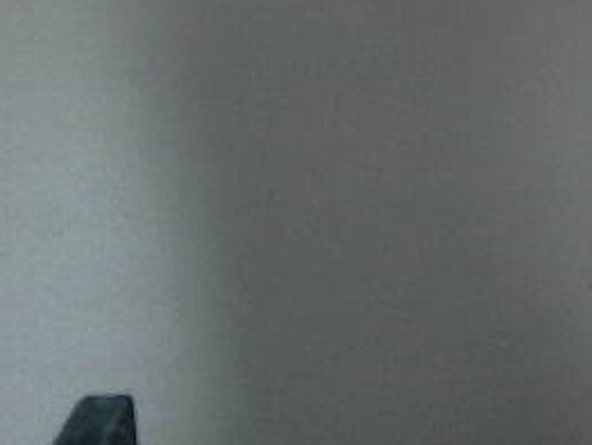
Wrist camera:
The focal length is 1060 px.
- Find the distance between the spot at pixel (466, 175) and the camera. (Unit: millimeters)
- Roughly 274 mm.
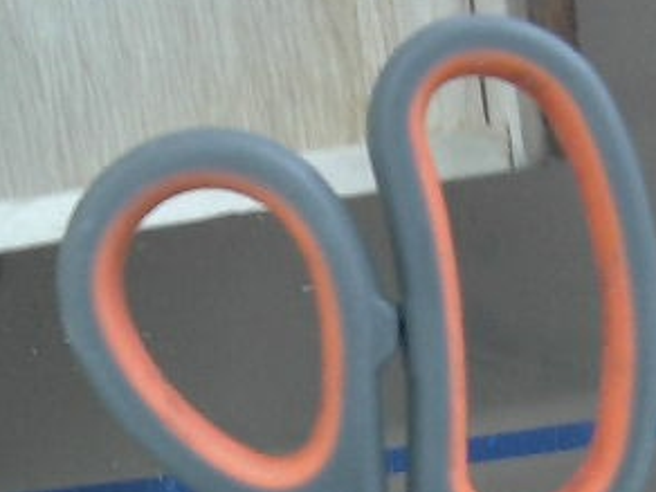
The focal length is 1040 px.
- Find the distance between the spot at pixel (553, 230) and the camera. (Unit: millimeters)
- Roughly 381 mm.
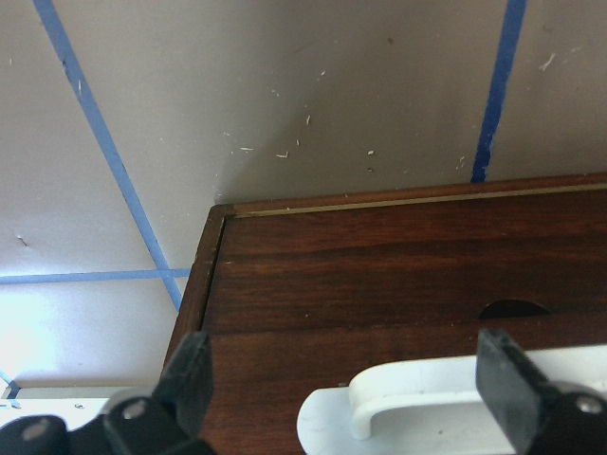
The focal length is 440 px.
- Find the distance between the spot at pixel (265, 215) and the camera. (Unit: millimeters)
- Roughly 297 mm.
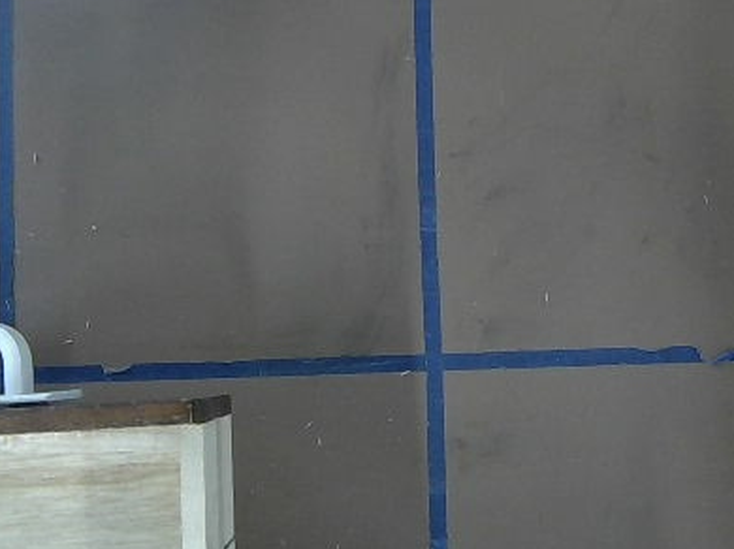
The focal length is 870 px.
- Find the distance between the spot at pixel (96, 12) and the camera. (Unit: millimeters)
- Roughly 511 mm.
